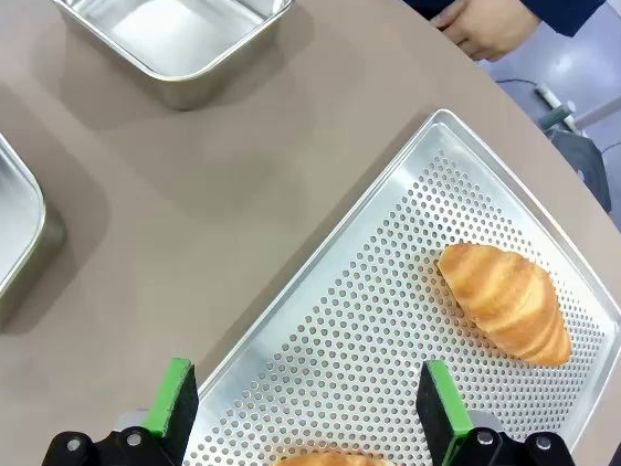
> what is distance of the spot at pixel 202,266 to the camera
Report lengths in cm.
Roughly 25.7 cm from the viewpoint.
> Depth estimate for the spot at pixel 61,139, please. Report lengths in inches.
I'd estimate 9.9 in.
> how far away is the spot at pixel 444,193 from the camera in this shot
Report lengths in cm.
The depth is 30.4 cm.
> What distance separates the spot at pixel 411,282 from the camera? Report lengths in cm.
Its depth is about 28.4 cm.
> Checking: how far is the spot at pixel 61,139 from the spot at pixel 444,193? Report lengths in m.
Around 0.297 m.
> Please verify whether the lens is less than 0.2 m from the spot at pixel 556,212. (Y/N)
N
